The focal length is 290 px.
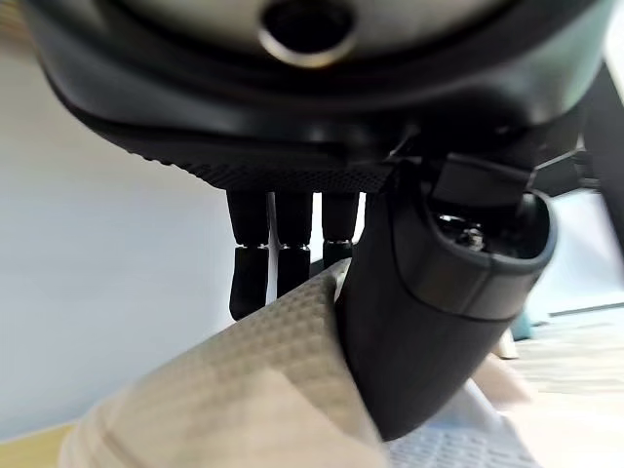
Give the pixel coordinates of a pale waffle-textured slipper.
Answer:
(244, 391)

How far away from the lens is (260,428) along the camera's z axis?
68 millimetres

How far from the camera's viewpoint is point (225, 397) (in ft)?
0.25

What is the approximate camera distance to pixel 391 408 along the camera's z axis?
7.2 cm

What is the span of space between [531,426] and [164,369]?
6.37 inches

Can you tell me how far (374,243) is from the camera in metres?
0.06

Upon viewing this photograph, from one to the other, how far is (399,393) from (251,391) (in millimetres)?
36

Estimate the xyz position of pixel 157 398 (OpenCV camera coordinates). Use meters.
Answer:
(-0.049, 0.044, 0.086)

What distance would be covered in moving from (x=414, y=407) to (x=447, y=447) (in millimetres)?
49

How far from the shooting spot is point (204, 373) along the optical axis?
84 mm

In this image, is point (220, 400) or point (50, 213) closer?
point (220, 400)

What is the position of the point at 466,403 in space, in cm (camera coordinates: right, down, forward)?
(5.2, 5.9, 11.0)

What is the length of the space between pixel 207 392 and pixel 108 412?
0.135 feet

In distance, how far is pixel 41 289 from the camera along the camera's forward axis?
173 mm

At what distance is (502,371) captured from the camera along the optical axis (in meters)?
0.15

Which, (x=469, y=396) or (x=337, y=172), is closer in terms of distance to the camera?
(x=337, y=172)

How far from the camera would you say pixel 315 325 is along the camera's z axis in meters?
0.08

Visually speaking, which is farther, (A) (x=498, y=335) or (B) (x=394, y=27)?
(A) (x=498, y=335)
